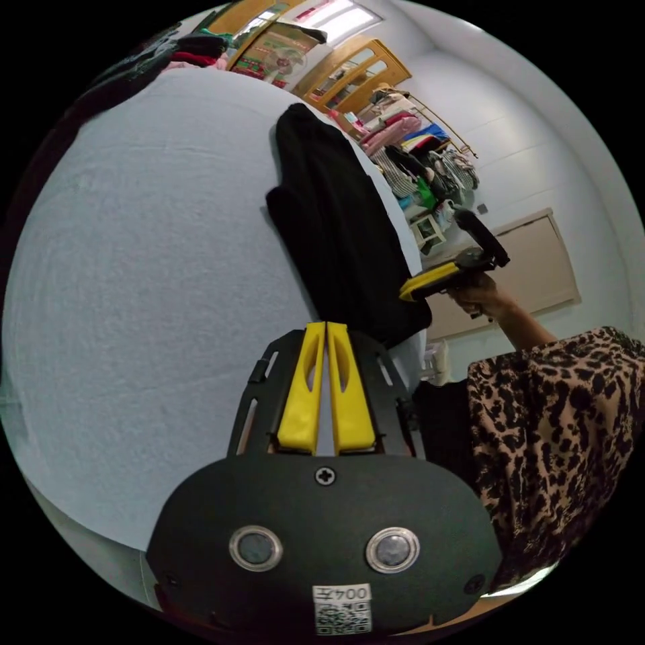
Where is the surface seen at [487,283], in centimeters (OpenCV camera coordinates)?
(29.8, -8.4, 26.6)

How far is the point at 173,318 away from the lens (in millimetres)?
124

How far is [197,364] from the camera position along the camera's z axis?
13.1 centimetres

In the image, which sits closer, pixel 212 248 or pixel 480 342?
pixel 212 248

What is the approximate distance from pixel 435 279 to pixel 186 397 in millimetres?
385

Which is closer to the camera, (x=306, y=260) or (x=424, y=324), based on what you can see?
(x=306, y=260)

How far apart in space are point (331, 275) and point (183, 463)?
0.800 feet

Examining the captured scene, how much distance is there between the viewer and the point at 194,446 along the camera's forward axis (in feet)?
0.366

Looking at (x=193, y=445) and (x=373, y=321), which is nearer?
(x=193, y=445)

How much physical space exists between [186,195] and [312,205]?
0.162 m

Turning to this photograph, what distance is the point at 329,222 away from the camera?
24.8cm

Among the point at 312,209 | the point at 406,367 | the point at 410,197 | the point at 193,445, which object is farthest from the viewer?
the point at 410,197

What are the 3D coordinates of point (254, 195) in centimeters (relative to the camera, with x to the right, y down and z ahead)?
(-9.1, -17.5, 20.2)

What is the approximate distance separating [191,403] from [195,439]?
0.030 m

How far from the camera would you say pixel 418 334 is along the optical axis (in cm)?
42.6

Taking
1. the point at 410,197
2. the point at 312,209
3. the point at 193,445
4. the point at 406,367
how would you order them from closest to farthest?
1. the point at 193,445
2. the point at 312,209
3. the point at 406,367
4. the point at 410,197

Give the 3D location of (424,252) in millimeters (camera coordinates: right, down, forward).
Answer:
(1132, -872, 1884)

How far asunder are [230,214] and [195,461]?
243 mm

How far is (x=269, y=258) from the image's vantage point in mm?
203

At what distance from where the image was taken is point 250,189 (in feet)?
0.656

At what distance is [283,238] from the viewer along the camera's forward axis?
22.2 centimetres

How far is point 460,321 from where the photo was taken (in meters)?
1.917

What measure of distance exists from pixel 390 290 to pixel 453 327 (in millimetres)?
2206
